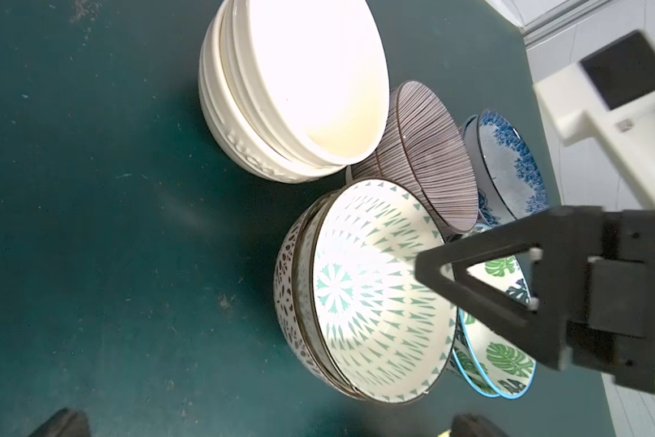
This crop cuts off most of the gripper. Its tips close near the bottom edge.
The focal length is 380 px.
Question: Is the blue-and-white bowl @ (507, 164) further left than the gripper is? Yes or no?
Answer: No

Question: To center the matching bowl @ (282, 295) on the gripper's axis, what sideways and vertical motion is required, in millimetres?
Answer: Right by 6 millimetres; down by 41 millimetres

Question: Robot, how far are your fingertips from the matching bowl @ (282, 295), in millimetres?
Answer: About 115 millimetres

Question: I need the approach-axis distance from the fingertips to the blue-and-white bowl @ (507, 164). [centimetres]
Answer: About 29 centimetres

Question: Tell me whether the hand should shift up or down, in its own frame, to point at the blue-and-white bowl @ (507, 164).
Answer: Down

